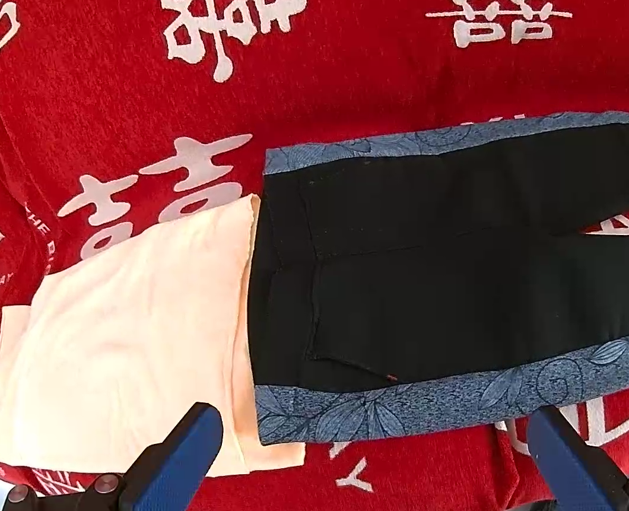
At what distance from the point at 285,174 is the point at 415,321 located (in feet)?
0.801

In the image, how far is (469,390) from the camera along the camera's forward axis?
0.280 meters

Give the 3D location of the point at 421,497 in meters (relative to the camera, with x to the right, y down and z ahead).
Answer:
(0.096, 0.231, 0.283)

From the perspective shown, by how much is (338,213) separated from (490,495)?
0.340 metres

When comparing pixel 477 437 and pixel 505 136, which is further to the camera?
pixel 505 136

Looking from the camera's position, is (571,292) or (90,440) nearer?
(571,292)

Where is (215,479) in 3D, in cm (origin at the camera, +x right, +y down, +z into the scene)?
(-11.9, 23.9, 33.7)

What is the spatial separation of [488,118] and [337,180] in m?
0.224

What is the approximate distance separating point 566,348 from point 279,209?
1.101 ft

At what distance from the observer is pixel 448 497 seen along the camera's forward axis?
278mm

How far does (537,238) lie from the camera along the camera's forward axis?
1.054ft

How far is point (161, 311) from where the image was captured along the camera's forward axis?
0.421 metres

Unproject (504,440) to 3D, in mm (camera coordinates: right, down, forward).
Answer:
(177, 174, 280)

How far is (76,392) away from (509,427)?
1.817 feet

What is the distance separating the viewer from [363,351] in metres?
0.316

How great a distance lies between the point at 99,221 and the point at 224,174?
26.1 cm

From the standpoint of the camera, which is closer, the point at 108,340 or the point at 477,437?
the point at 477,437

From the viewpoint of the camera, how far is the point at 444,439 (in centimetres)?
29.3

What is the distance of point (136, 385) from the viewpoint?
15.47 inches

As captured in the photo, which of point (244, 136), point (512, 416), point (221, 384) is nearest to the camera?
point (512, 416)

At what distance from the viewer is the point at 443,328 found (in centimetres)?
30.5

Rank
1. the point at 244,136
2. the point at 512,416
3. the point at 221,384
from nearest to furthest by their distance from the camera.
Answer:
the point at 512,416 → the point at 221,384 → the point at 244,136

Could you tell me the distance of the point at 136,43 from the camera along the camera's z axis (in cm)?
34.5
